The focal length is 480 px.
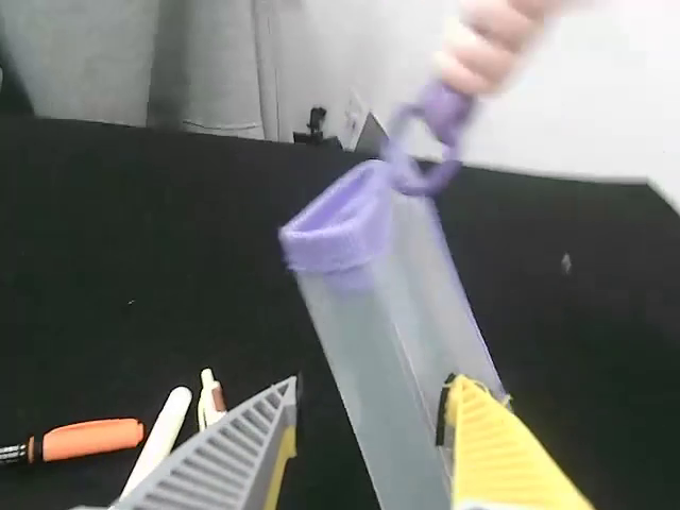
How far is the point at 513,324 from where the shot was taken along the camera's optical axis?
38.0cm

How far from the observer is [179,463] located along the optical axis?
100mm

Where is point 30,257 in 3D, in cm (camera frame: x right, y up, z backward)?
(-18.5, -0.5, -30.1)

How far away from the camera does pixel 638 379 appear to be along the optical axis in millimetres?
377

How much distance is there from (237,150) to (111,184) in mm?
118

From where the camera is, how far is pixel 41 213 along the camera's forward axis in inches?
12.94

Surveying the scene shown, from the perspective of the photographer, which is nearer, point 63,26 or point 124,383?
point 124,383

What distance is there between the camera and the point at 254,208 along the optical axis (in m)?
0.392

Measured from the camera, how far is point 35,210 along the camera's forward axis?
32.9cm

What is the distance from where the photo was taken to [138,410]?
25.4cm

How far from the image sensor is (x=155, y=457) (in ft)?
0.773

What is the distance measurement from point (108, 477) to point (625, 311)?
16.68 inches

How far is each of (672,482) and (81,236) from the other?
16.80 inches

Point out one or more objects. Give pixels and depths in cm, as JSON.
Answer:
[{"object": "white pen", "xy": [160, 434], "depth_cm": 24.4}]

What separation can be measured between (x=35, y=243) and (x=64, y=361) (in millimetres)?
92

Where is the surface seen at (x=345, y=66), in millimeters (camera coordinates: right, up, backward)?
(57, 623, -1644)

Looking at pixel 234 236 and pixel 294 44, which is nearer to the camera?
pixel 234 236

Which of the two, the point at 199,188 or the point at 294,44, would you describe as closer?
the point at 199,188
